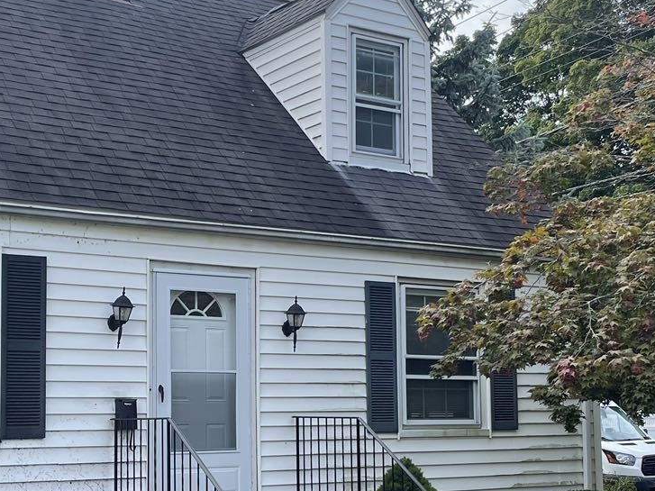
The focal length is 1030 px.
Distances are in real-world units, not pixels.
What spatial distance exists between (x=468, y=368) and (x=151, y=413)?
11.7 feet

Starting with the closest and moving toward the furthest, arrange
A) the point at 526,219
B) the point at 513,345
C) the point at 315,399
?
1. the point at 513,345
2. the point at 315,399
3. the point at 526,219

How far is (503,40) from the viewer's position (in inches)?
920

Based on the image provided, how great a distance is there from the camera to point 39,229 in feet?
26.5

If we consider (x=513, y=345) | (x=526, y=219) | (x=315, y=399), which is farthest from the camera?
(x=526, y=219)

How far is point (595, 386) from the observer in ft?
25.8

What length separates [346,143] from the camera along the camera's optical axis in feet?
35.9

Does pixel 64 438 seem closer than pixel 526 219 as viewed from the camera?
Yes

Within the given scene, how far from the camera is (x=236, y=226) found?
29.3ft

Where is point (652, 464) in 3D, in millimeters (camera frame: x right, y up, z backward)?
(5755, -3896, -18379)

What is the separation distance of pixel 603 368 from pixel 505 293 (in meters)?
1.39

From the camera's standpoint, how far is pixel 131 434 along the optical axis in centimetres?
824

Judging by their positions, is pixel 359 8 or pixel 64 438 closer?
pixel 64 438

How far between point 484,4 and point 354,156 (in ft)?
40.5

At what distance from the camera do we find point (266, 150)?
10.4 m

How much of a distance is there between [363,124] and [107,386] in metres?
4.46

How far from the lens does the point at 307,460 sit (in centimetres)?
926

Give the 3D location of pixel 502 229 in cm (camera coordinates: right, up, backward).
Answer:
(185, 16, -1112)

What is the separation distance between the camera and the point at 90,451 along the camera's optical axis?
8.05 meters

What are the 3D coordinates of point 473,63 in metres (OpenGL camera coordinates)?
(3.07, 3.83, -22.44)

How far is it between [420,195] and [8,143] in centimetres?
440

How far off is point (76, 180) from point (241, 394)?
2.34 metres

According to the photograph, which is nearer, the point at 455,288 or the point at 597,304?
the point at 597,304
